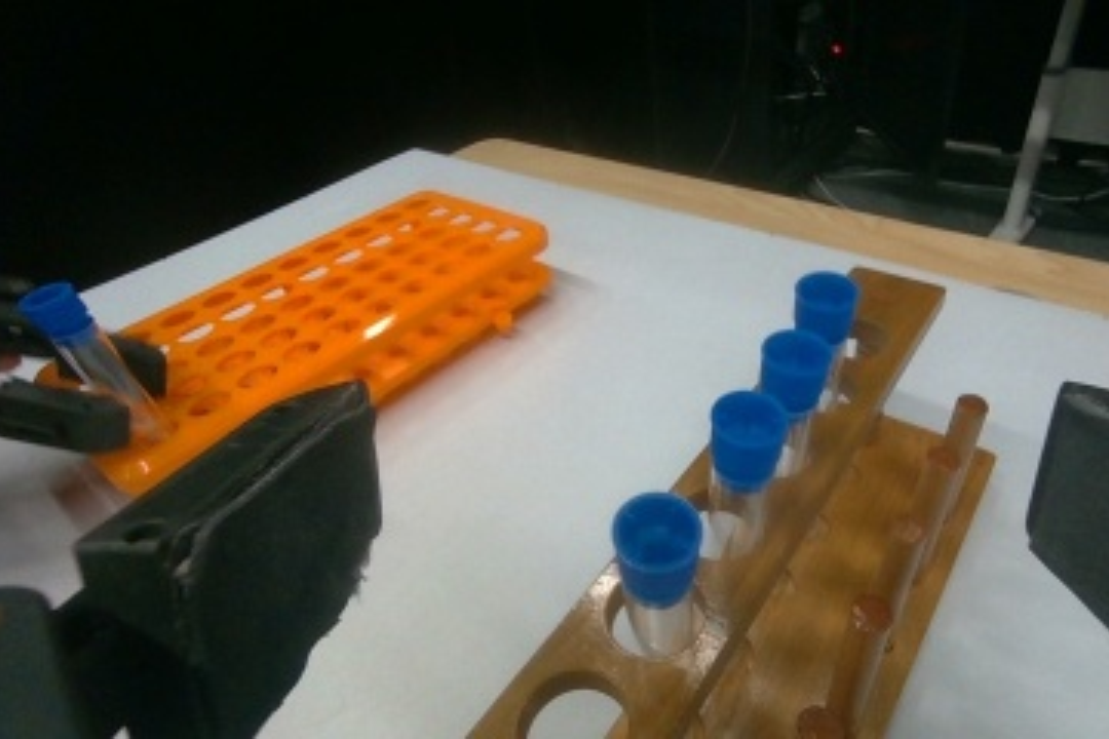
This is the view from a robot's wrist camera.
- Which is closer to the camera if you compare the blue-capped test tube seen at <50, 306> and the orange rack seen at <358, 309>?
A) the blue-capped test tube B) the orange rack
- A
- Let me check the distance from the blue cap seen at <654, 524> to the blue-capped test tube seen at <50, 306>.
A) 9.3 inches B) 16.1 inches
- A
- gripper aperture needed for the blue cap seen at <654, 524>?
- 0.6 inches.
